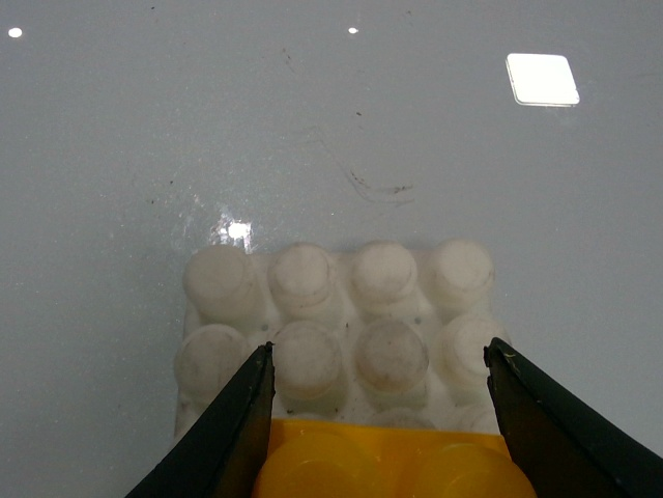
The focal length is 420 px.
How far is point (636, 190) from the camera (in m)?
0.212
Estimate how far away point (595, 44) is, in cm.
26.5
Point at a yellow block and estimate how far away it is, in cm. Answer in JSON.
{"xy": [383, 469], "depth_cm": 8.0}
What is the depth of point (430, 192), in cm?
20.6
